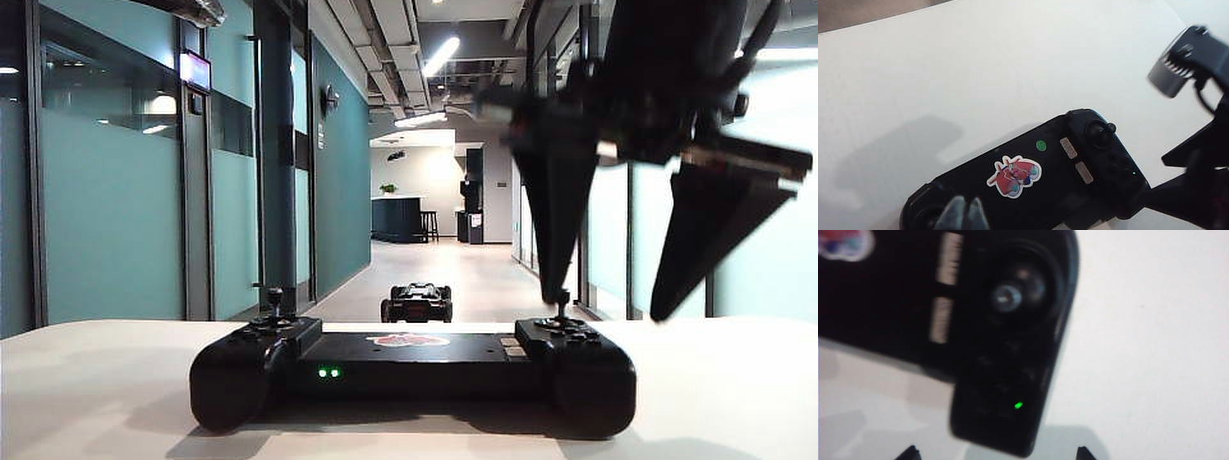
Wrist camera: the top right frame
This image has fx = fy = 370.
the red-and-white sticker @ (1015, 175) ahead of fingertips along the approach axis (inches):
7
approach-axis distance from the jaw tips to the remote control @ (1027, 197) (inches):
6
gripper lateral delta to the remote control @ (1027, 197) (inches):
right by 1
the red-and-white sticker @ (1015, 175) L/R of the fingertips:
right
